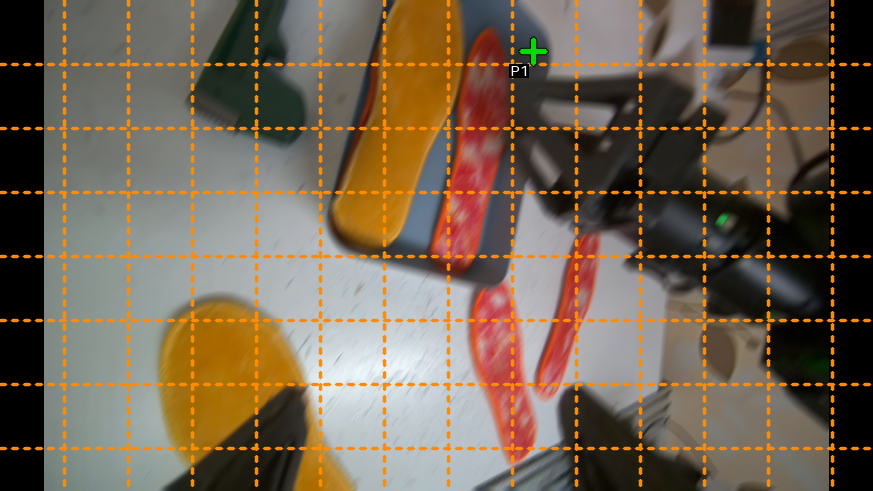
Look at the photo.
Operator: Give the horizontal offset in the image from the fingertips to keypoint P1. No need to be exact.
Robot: Right: 112 mm.
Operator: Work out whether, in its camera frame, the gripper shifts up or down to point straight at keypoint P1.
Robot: Up.
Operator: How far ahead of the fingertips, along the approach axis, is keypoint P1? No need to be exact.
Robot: 309 mm.
